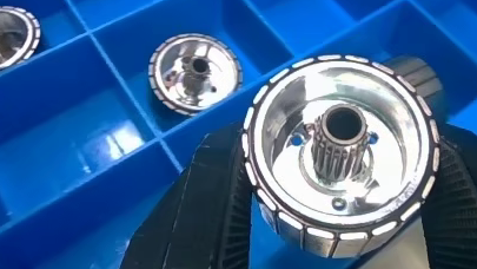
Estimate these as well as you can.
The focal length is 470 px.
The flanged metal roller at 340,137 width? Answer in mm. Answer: It's about 35 millimetres across.
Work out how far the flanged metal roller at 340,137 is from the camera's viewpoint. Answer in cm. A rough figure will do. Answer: Somewhere near 9 centimetres.
